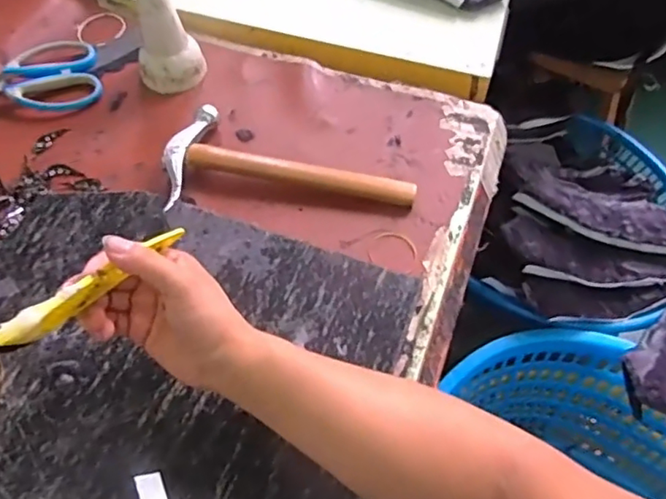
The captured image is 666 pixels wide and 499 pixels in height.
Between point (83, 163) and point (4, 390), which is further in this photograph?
point (83, 163)

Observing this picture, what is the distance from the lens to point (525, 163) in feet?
2.892

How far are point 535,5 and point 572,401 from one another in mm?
668

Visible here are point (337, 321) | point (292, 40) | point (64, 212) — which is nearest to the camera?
point (337, 321)

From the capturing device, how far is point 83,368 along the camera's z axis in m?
0.459

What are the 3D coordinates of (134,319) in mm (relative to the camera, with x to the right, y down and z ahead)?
(-140, 48, 424)

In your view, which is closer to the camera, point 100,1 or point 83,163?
point 83,163

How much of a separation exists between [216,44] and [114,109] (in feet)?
0.464

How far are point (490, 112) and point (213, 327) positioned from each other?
0.386 meters

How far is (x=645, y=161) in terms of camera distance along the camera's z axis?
1.086 m

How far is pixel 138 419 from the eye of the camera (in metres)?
0.439

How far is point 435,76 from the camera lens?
64.3 centimetres

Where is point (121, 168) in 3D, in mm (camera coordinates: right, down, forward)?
(-211, -83, 585)

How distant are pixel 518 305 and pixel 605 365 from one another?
0.169 meters

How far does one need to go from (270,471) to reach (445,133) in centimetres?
36.3

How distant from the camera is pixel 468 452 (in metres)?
0.367

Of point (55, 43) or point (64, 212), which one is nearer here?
point (64, 212)

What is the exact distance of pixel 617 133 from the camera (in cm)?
110.4

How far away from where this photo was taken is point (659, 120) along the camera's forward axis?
1605 mm

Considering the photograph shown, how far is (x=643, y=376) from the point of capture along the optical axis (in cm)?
72.8

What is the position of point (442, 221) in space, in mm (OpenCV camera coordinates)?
(103, -28, 540)

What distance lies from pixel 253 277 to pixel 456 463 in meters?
0.221

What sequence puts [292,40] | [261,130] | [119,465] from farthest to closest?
[292,40]
[261,130]
[119,465]
